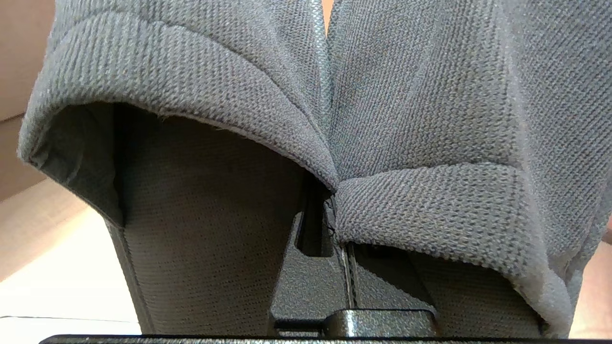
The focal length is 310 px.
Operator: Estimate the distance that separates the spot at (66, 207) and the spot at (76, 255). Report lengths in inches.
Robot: ~7.1 in
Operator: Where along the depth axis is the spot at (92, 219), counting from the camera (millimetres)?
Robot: The depth is 877 mm.
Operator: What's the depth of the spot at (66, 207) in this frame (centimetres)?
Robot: Close to 89.6 cm.
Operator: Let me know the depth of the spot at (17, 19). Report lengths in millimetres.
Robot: I'd estimate 1011 mm.
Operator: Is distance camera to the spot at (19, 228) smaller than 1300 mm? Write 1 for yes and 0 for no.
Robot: 1
